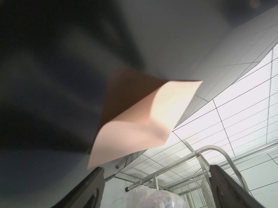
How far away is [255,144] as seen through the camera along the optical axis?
0.516 meters

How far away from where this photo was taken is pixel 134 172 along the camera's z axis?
547 mm

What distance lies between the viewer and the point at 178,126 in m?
0.382

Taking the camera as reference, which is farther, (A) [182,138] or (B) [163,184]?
(B) [163,184]

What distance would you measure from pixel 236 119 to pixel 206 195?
0.261m

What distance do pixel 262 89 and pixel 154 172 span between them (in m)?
0.442

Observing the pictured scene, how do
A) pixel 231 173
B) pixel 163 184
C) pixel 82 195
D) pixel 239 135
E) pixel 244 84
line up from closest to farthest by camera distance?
pixel 82 195 → pixel 244 84 → pixel 239 135 → pixel 231 173 → pixel 163 184

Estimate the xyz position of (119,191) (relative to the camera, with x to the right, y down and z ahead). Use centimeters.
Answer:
(-7.0, 31.4, 45.7)

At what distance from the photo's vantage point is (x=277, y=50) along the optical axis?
241mm

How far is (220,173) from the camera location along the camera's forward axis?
7.8 centimetres

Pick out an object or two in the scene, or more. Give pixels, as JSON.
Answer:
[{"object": "sticky note", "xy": [142, 122]}]

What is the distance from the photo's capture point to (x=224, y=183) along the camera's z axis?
7.3 centimetres

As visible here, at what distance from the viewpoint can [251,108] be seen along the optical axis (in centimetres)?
35.6

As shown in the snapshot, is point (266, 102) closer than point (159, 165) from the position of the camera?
Yes

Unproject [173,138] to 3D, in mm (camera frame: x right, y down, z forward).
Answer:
(130, 118, 420)

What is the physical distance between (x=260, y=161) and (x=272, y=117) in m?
0.276

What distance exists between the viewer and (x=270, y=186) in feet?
1.523

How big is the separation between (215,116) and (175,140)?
6.31 inches
